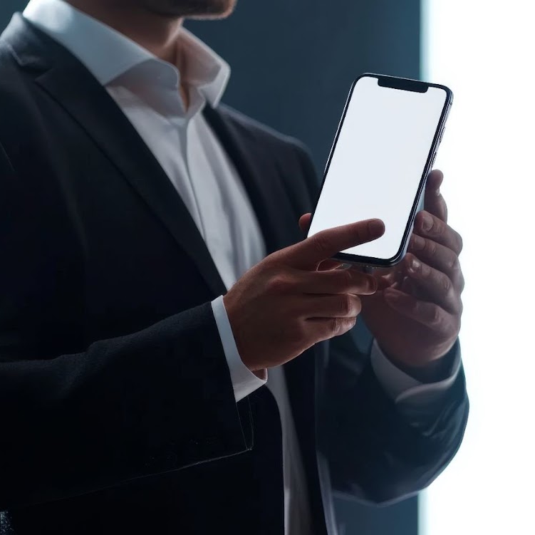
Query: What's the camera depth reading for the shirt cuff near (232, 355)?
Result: Around 844 millimeters.
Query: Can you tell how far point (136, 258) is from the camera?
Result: Around 923 millimeters.
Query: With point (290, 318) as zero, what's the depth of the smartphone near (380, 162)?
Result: by 137 millimeters
